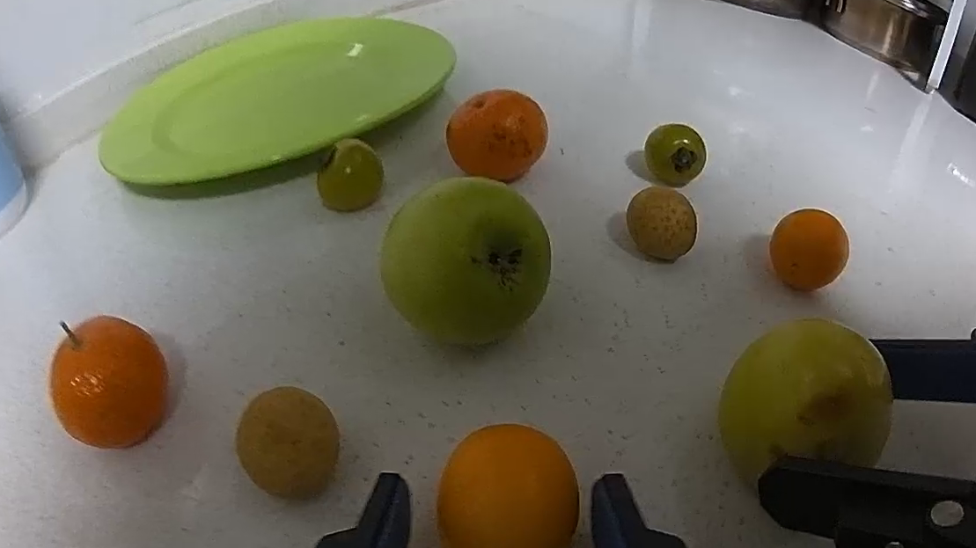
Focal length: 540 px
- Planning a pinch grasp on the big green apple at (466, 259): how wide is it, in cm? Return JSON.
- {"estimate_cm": 4.8}
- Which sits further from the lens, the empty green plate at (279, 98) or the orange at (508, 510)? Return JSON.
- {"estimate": "empty green plate"}
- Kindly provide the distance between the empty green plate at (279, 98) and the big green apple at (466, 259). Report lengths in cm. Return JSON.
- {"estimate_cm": 22.8}
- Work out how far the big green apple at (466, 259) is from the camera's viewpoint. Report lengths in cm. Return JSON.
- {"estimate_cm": 13.8}
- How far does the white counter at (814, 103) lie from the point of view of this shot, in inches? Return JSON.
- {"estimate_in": 12.7}
